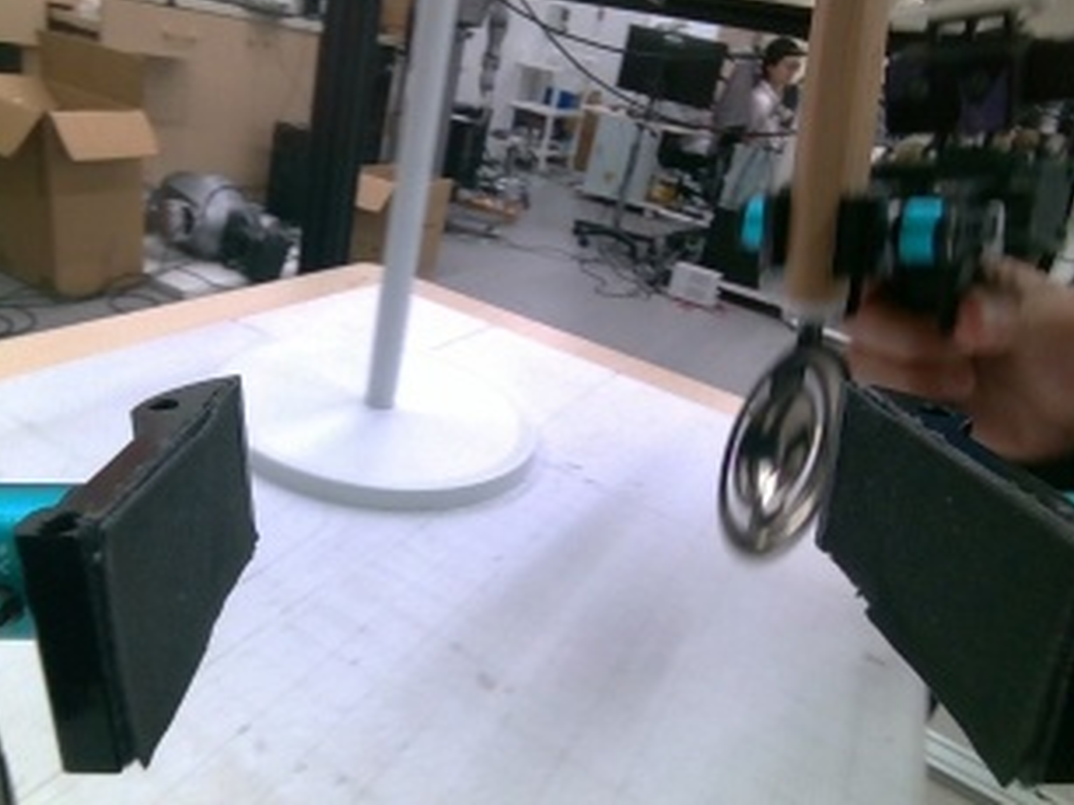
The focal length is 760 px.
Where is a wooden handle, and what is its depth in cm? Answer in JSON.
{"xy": [851, 15], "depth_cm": 20.9}
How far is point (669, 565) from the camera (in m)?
0.41
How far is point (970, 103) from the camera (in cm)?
26.8
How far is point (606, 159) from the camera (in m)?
4.17
